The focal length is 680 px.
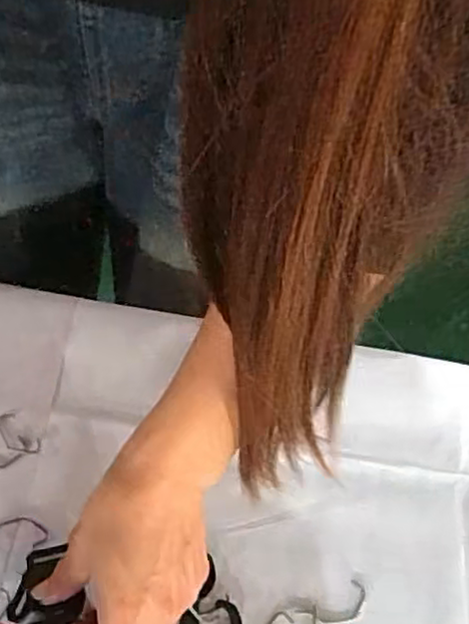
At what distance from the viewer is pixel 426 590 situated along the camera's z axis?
0.417 metres

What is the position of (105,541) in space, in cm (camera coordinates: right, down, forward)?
(-6.3, 11.2, 31.5)

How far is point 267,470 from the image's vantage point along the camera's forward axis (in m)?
0.372

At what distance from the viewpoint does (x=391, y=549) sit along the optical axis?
0.423 metres

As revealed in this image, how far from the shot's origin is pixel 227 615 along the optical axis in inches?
15.05

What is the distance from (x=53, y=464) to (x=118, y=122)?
9.09 inches

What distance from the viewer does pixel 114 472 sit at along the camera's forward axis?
1.066ft

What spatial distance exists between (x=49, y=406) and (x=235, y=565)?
159mm

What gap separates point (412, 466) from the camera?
45.6 centimetres

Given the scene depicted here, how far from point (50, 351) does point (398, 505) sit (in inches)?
9.87

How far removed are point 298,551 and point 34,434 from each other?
7.19 inches

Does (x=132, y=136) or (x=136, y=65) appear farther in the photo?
(x=132, y=136)

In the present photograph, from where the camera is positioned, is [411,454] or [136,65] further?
[411,454]

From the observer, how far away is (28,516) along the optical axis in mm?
396

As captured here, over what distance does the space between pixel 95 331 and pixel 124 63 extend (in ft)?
0.550

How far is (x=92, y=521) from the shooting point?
0.324 m

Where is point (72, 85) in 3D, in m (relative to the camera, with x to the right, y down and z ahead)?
(-0.100, -0.136, 0.424)

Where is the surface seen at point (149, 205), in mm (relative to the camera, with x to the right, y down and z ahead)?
(-64, -76, 507)

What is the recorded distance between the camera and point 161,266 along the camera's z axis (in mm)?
536

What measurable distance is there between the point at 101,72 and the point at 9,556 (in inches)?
11.47
